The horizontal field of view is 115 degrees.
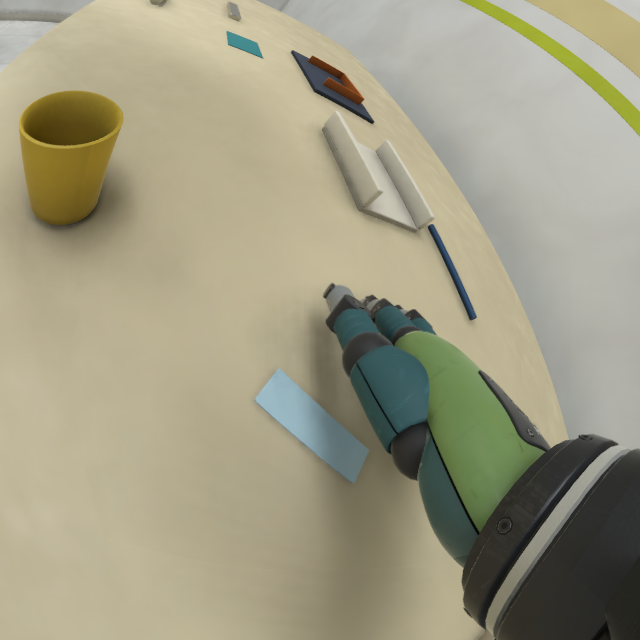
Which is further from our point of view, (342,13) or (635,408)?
(342,13)

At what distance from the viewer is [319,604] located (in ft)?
0.38

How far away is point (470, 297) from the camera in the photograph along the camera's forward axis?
15.52 inches

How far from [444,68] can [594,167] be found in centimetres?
66.0

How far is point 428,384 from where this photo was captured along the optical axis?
99 millimetres

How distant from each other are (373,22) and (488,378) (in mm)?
1827

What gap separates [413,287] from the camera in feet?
1.00

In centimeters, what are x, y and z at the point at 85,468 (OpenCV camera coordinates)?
(-9.2, 5.9, 9.3)

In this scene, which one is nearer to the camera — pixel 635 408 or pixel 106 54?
pixel 106 54

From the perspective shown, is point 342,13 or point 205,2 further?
point 342,13

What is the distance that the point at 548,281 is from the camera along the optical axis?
0.65 metres

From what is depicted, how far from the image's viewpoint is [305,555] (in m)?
0.13

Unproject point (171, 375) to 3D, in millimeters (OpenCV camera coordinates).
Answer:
(-68, 25, 134)

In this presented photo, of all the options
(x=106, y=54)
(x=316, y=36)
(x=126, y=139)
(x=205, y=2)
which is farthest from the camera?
(x=316, y=36)

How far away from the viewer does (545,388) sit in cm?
47.6

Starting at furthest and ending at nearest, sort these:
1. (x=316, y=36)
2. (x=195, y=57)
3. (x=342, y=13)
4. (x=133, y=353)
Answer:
(x=342, y=13)
(x=316, y=36)
(x=195, y=57)
(x=133, y=353)

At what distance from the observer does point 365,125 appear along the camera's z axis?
0.48m

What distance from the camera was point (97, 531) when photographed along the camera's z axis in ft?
0.27

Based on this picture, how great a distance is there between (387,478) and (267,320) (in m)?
0.12

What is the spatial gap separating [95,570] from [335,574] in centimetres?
11.6

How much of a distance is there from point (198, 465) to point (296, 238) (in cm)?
16.7

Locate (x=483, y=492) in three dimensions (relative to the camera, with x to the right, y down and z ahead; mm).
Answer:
(38, 40, 61)

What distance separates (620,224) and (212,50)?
88.5cm
